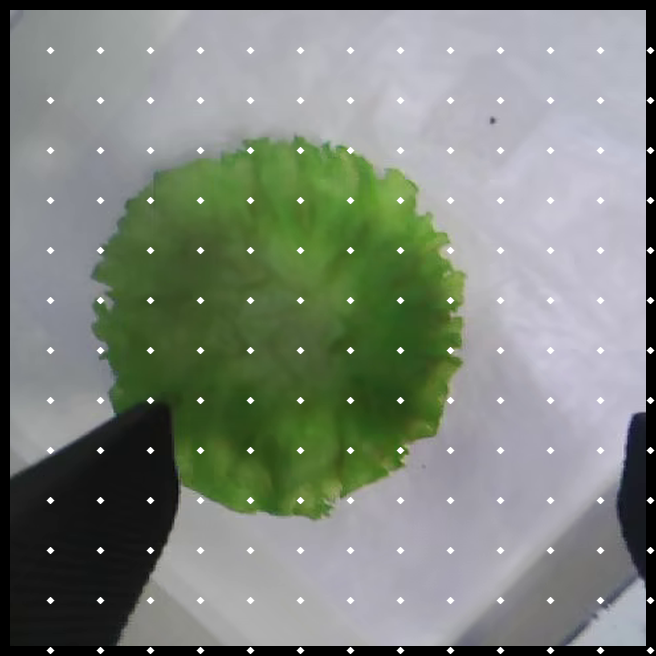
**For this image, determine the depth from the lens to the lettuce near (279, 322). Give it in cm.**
20.0

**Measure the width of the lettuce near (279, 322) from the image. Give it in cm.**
11.7

